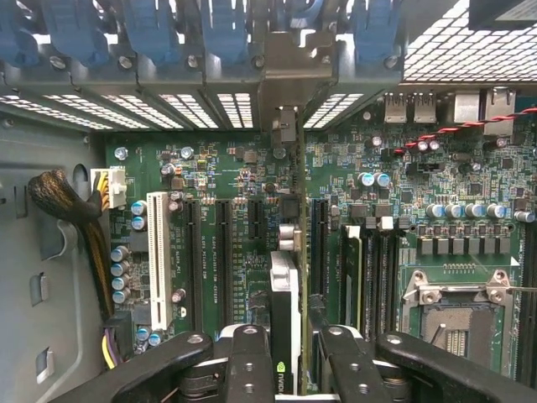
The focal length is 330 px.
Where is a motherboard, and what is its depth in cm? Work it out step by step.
Position in the image: (414, 234)
Edge pixels: (110, 220), (524, 246)
Size in the image = √((524 - 110)² + (246 - 220)²) = 415 px
True size ≈ 27.5 cm
Distance from the camera = focal length × true size / size in the image = 330 × 27.5 / 415 = 21.9 cm
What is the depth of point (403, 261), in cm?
21.9
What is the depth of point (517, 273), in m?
0.221
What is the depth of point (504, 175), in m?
0.216
